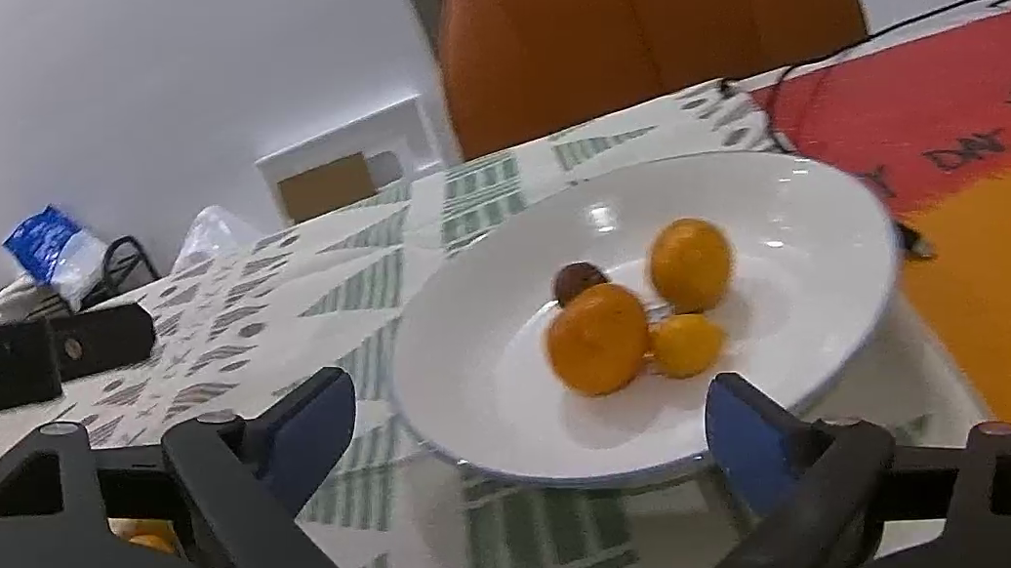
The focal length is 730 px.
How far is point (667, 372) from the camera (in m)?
0.265
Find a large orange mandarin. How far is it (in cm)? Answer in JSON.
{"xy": [597, 338], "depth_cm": 26.2}
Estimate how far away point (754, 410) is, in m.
0.106
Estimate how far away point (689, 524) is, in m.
0.210
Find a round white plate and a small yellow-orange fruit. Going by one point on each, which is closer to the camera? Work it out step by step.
Round white plate: at (505, 314), depth ≈ 33.2 cm
Small yellow-orange fruit: at (687, 346), depth ≈ 25.9 cm
Comparison: 25.9 < 33.2
Closer to the camera: small yellow-orange fruit
